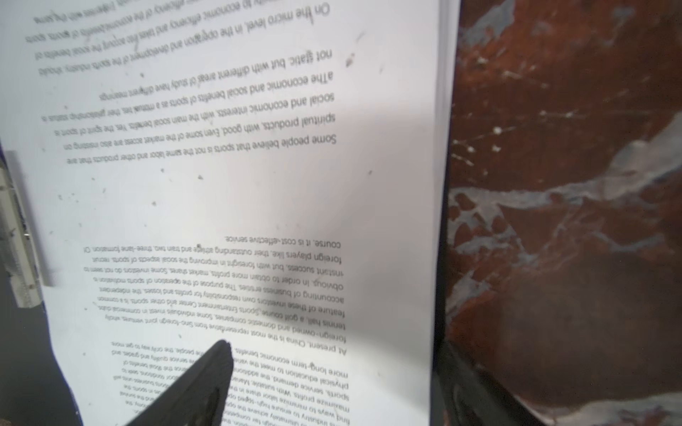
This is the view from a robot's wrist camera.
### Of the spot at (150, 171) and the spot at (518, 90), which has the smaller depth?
The spot at (518, 90)

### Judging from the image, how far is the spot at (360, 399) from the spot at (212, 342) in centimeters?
8 centimeters

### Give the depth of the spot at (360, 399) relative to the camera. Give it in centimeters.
11 centimeters

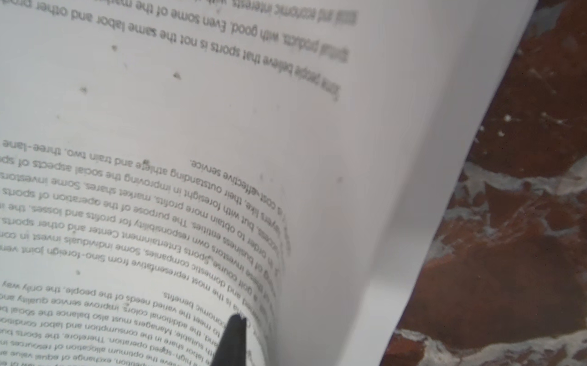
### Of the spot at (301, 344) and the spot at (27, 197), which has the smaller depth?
The spot at (27, 197)

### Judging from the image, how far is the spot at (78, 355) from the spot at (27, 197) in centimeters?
7 centimeters

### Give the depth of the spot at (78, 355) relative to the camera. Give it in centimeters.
13 centimeters

